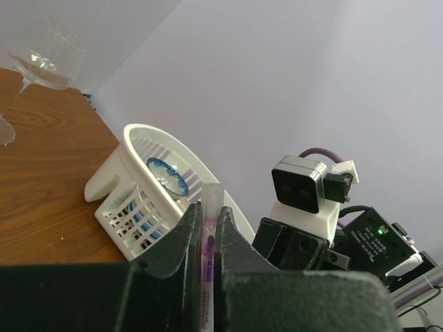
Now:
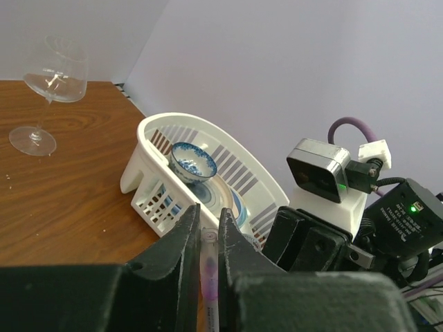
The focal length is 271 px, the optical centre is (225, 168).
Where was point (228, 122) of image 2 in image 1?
[198, 149]
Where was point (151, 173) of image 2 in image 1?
[130, 180]
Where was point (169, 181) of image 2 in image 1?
[151, 188]
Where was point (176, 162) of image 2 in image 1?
hidden
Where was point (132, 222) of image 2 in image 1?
[93, 234]
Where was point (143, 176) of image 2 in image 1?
[119, 183]
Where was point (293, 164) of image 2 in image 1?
moved
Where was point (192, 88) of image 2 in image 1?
[166, 111]
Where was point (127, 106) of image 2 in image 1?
[94, 116]
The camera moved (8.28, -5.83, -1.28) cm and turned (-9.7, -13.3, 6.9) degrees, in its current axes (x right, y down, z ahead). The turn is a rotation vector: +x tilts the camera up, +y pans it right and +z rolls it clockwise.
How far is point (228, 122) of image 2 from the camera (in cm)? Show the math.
Same point in image 1: (198, 149)
Lens distortion: small
Without the rotation = (198, 149) rotated by (9.7, 13.3, -6.9) degrees = (256, 101)
Shift in x = 256 − 228 = 28 px
Pixels from centre = 256 − 225 = 31 px
Depth = (focal length × move right − pixels from centre × move ahead) / shift = (271 × 8.28 − 31 × (-1.28)) / 28 = (2243.88 − (-39.68)) / 28 = 2283.56 / 28 = 81.6 cm
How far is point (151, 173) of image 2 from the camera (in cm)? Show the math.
Same point in image 1: (130, 180)
Lens distortion: small
Without the rotation = (130, 180) rotated by (9.7, 13.3, -6.9) degrees = (195, 142)
Shift in x = 195 − 151 = 44 px
Pixels from centre = 195 − 225 = -30 px
Depth = (focal length × move right − pixels from centre × move ahead) / shift = (271 × 8.28 − (-30) × (-1.28)) / 44 = (2243.88 − 38.4) / 44 = 2205.48 / 44 = 50.1 cm
